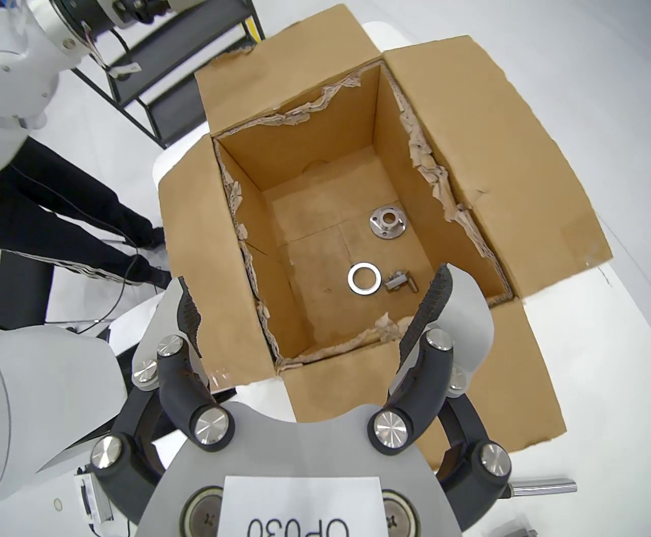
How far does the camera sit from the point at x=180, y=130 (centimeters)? 138.0 centimeters.
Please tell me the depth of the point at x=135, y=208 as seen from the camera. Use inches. 55.7 inches.
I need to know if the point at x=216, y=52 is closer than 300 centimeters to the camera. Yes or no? Yes.
